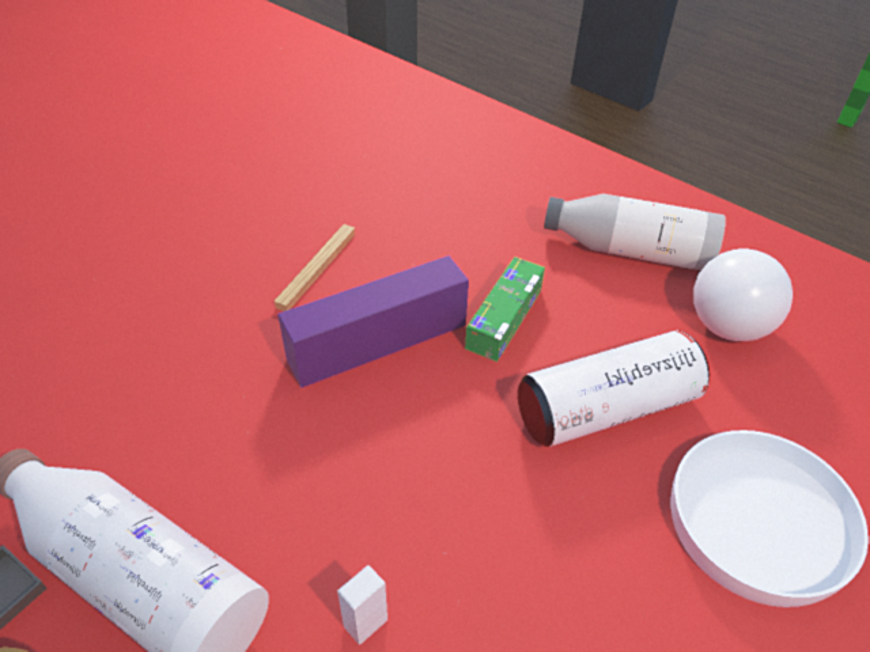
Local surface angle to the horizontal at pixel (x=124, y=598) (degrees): 43
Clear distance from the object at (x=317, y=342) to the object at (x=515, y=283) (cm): 1
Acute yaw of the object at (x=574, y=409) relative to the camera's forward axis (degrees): 68
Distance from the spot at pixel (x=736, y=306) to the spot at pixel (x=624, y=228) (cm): 12
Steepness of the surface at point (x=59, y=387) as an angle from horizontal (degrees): 0
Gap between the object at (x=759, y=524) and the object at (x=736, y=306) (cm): 9
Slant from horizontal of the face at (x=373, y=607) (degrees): 90
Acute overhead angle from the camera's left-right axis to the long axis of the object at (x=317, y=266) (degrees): 64
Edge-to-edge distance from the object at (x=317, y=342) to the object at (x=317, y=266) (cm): 5
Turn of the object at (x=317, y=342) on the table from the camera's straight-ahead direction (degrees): 61
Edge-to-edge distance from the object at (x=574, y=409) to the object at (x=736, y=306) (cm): 4
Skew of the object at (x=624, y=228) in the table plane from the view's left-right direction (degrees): 15
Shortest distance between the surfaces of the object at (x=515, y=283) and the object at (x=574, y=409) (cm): 4
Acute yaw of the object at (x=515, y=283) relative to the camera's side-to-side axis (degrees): 62
